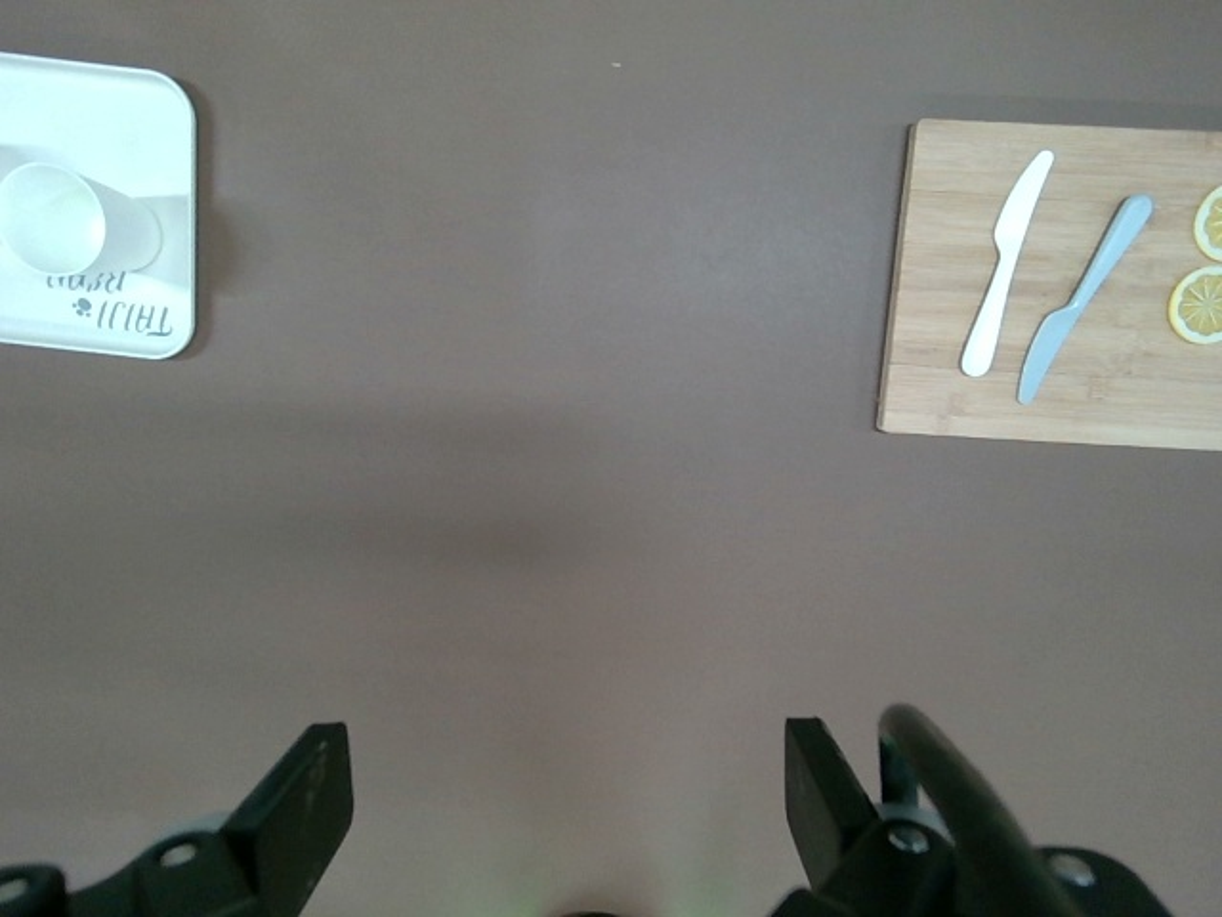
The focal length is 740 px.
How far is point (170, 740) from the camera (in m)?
0.671
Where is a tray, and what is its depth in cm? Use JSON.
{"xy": [115, 325], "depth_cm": 60.2}
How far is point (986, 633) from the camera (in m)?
0.636
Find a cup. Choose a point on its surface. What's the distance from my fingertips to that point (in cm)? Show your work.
Where the fingertips would meet: at (566, 730), depth ≈ 16.4 cm
Cup: at (58, 214), depth ≈ 55.2 cm
Ahead = object depth - fingertip depth = 55.2 - 16.4 = 38.8 cm
Right of the fingertips ≈ -40.9 cm
Down from the fingertips ≈ -24.6 cm
Total distance = √(ahead² + right² + down²) = √(38.8² + (-40.9)² + (-24.6)²) = 61.5 cm
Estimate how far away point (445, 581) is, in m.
0.638
